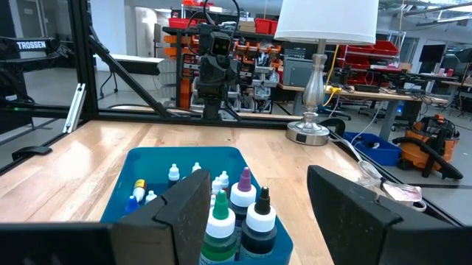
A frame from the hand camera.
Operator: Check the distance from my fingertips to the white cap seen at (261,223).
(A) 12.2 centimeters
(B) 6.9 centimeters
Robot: (A) 12.2 centimeters
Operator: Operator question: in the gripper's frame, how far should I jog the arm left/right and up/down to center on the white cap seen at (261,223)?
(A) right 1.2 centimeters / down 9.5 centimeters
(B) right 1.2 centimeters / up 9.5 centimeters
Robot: (A) right 1.2 centimeters / down 9.5 centimeters
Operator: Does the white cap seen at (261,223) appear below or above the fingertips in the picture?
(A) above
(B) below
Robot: (B) below
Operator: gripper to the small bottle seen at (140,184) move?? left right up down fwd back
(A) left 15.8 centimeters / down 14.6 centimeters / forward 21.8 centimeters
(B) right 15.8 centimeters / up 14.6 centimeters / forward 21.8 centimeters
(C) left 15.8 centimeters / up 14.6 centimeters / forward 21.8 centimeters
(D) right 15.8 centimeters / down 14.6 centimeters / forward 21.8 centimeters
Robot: (A) left 15.8 centimeters / down 14.6 centimeters / forward 21.8 centimeters
